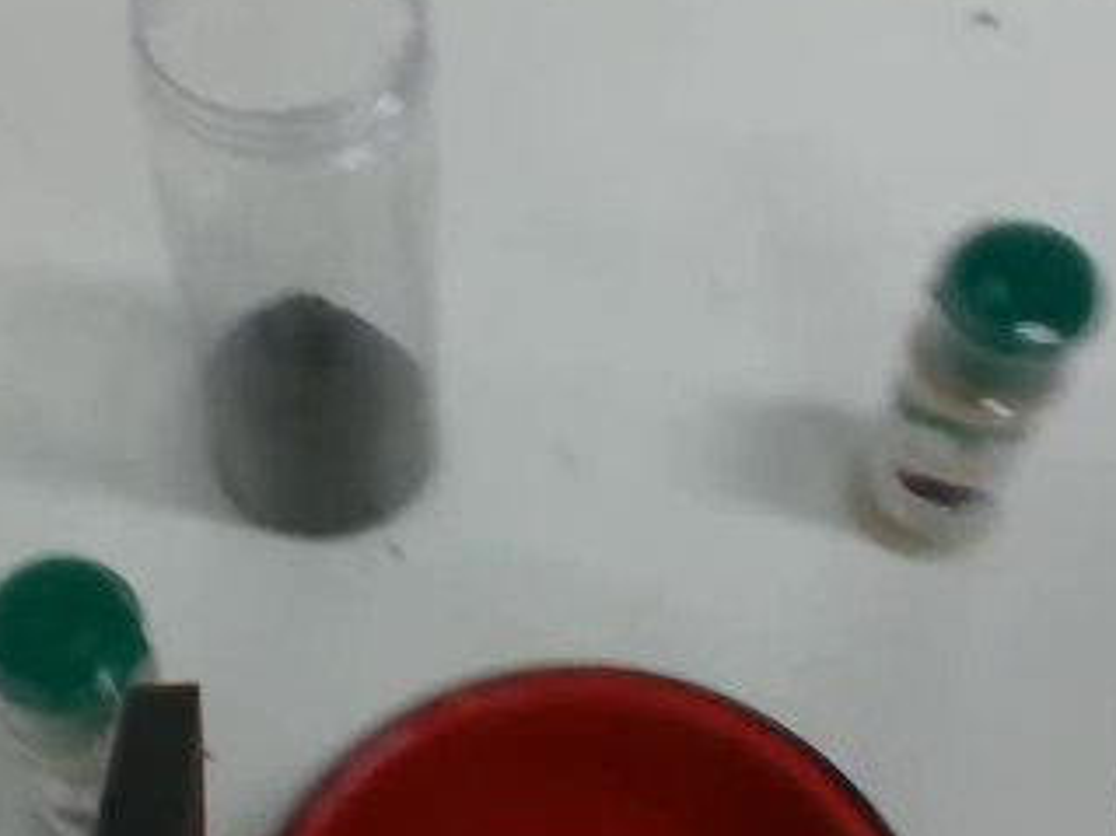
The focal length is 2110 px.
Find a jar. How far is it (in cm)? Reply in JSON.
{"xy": [292, 211], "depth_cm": 44.3}
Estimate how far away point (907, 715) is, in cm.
54.4
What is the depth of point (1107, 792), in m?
0.53
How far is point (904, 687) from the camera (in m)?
0.55
